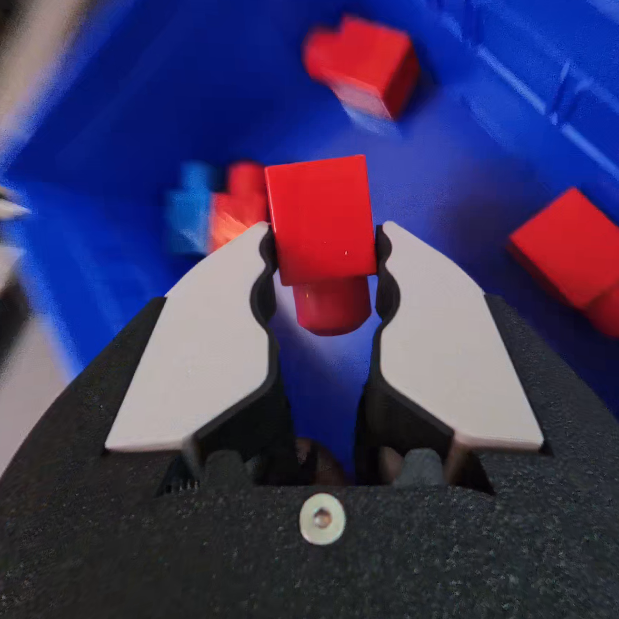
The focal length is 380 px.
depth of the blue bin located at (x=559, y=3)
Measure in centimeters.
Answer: Approximately 9.1 centimeters.
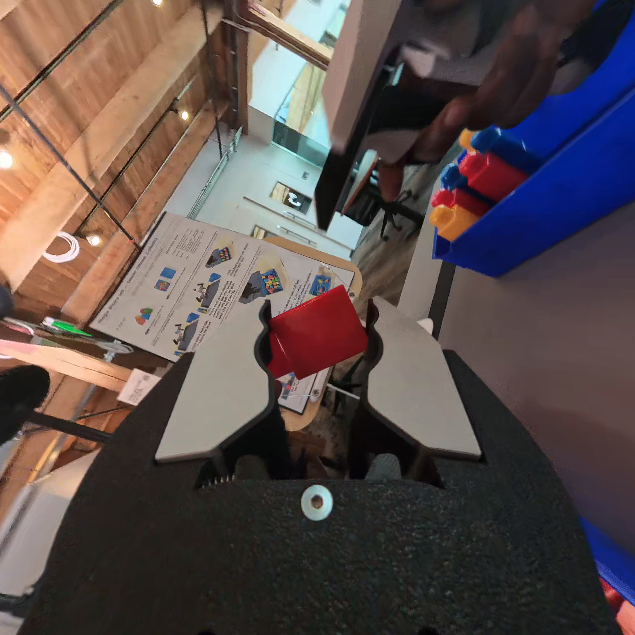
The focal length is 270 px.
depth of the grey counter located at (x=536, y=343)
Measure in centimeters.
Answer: Approximately 29.5 centimeters.
